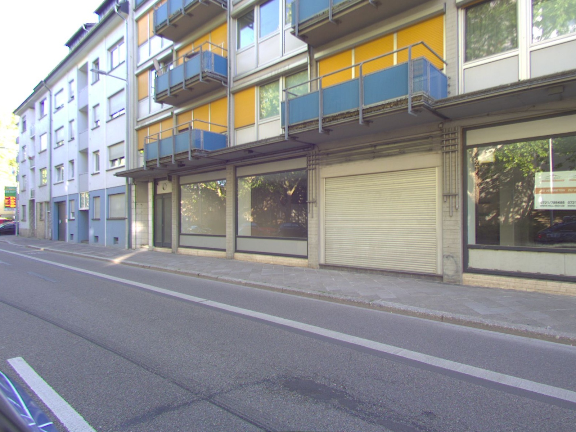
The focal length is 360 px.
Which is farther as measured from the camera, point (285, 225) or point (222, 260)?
point (285, 225)

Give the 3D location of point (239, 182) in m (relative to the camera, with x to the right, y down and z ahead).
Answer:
(-1.78, -1.21, 13.40)

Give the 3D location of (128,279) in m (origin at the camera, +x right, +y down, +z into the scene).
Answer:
(-4.37, 1.70, 10.05)

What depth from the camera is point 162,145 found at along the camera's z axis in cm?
1390

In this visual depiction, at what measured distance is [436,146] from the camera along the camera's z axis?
8.04m

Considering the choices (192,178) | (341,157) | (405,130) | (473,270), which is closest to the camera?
(473,270)

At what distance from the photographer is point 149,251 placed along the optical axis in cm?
1763

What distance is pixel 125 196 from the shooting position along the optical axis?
19.6 m

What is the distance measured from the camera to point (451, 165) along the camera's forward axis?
7.76 metres

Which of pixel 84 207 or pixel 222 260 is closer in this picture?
pixel 222 260

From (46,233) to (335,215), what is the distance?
30331 millimetres

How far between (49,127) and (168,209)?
2078cm

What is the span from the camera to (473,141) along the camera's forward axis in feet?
24.8

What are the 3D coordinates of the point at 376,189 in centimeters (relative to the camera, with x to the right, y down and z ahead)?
(228, -67, 920)

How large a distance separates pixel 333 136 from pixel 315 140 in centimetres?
71

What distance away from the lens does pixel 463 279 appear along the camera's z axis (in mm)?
7628

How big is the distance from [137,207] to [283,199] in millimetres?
7757

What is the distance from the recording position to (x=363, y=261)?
9452mm

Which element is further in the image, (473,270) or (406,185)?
(406,185)

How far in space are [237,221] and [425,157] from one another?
7.21 m

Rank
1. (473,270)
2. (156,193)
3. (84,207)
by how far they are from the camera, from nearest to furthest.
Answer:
(473,270) < (156,193) < (84,207)

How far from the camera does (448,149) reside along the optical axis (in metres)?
7.78

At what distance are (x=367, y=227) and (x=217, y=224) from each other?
976cm
